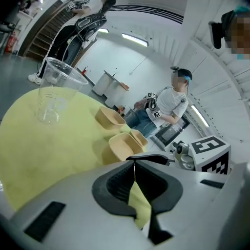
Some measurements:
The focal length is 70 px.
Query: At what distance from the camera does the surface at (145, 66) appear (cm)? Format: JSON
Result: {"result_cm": 204}
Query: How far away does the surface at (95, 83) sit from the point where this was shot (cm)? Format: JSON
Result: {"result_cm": 268}
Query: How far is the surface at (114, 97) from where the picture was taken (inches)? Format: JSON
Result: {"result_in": 79}
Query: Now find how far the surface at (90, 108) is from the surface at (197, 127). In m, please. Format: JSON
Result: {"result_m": 4.91}
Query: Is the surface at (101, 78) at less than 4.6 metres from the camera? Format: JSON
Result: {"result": true}
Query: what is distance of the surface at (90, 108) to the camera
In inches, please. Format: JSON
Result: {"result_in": 13}
